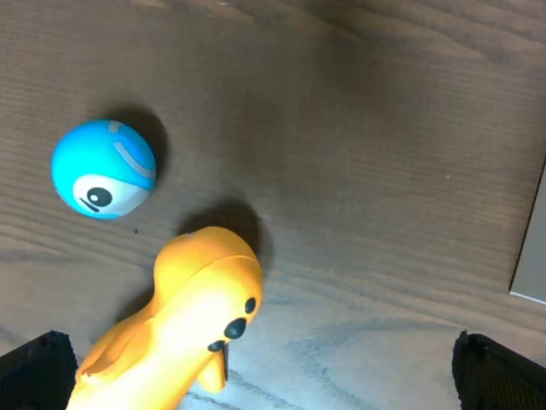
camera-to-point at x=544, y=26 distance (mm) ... 281
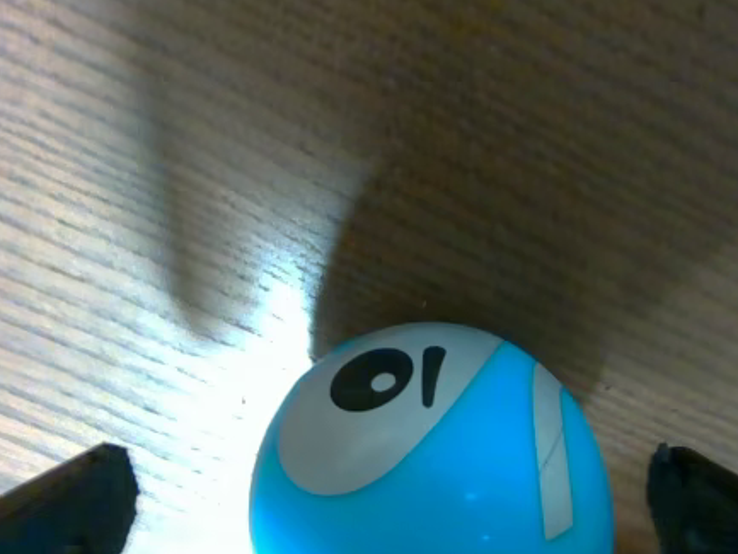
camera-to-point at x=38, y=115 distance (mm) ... 104
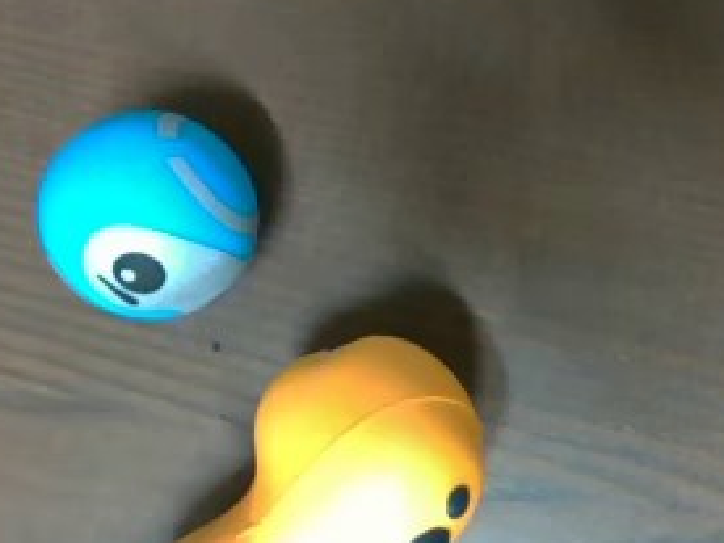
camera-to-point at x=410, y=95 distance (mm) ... 278
